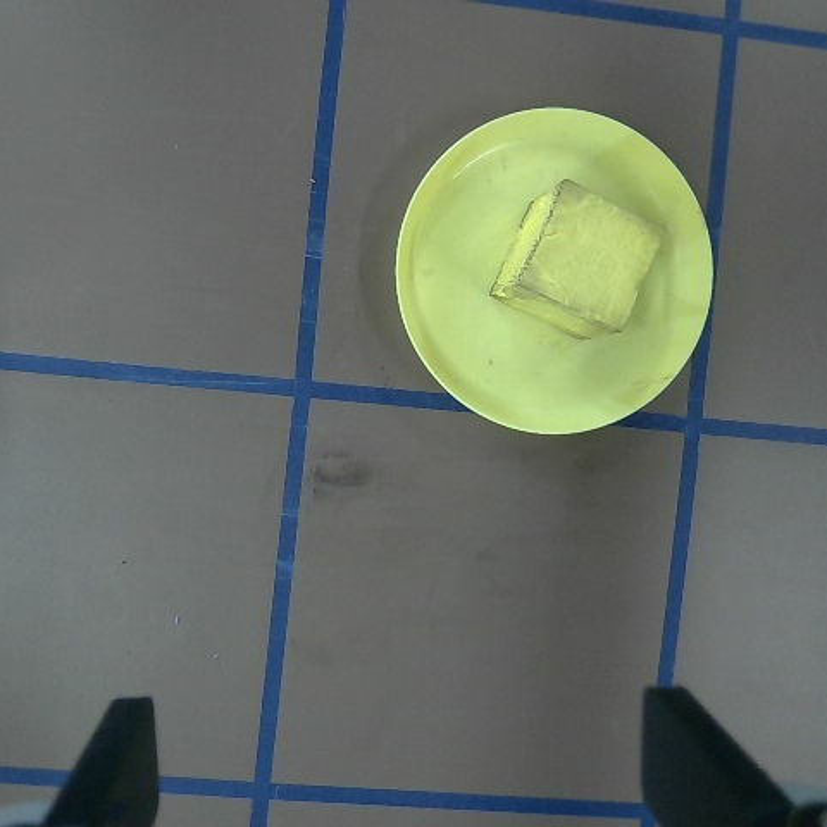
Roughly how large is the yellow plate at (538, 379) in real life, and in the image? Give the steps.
Physical span ≈ 18.4 cm
Edge pixels: (553, 109), (553, 433)
Span in pixels = 433 − 109 = 324 px
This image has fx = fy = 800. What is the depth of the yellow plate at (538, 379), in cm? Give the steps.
Depth = focal length × physical span ÷ span in pixels = 800 × 18.4 ÷ 324 = 45.4 cm
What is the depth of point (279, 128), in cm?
45.7
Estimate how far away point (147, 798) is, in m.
0.138
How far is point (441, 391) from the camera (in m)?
0.469
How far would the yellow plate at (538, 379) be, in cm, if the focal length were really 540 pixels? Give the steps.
Depth = focal length × physical span ÷ span in pixels = 540 × 18.4 ÷ 324 = 30.7 cm
